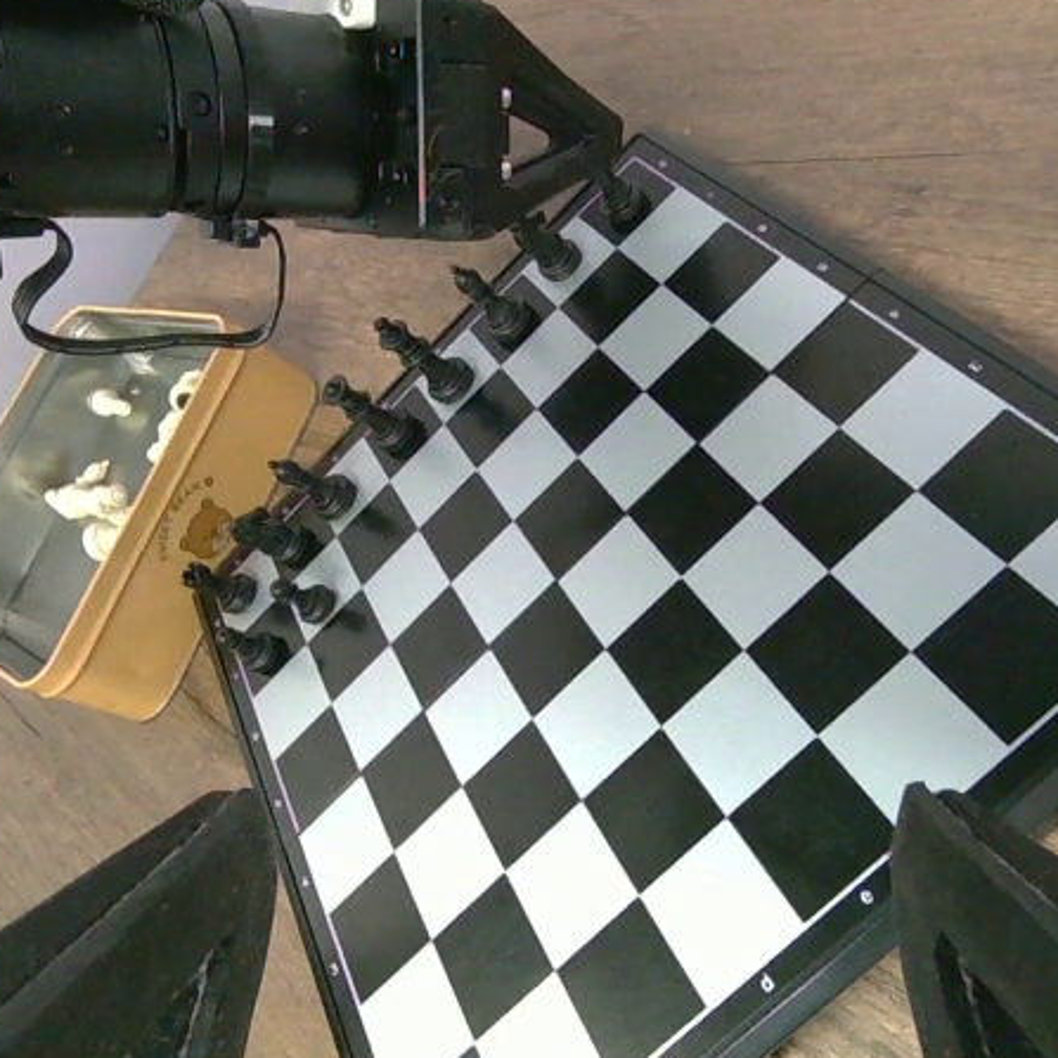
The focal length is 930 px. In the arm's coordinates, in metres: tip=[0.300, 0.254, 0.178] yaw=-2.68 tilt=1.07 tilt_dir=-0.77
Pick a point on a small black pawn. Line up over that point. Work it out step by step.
Small black pawn: at (330, 491)
Going straight down, the gripper lands at: (926, 963)
Offset right in the picture ≈ -0.194 m
Offset up in the picture ≈ 0.177 m
Picture right, in the arm's axes = (cos(yaw), sin(yaw)) = (cos(-2.68), sin(-2.68)) = (-0.895, -0.445)
Picture up, in the arm's axes = (-sin(yaw), cos(yaw)) = (0.445, -0.895)
Move = offset right × picture right + offset up × picture up = -0.194 × (-0.895, -0.445) + 0.177 × (0.445, -0.895) = (0.252, -0.072) m
Goal = tip + move = (0.300, 0.254) + (0.252, -0.072) = (0.552, 0.182) m
Distance to move = √(0.252² + (-0.072)²) = 0.262 m
Already lined up (within 0.02 m)? 0.262 ≥ 0.02, so no
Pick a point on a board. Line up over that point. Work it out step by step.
Board: at (756, 550)
Going straight down, the gripper lands at: (926, 963)
Offset right in the picture ≈ -0.027 m
Offset up in the picture ≈ 0.108 m
Picture right, in the arm's axes = (cos(yaw), sin(yaw)) = (cos(-2.68), sin(-2.68)) = (-0.895, -0.445)
Picture up, in the arm's axes = (-sin(yaw), cos(yaw)) = (0.445, -0.895)
Move = offset right × picture right + offset up × picture up = -0.027 × (-0.895, -0.445) + 0.108 × (0.445, -0.895) = (0.072, -0.085) m
Goal = tip + move = (0.300, 0.254) + (0.072, -0.085) = (0.372, 0.169) m
Distance to move = √(0.072² + (-0.085)²) = 0.111 m
Already lined up (within 0.02 m)? 0.111 ≥ 0.02, so no
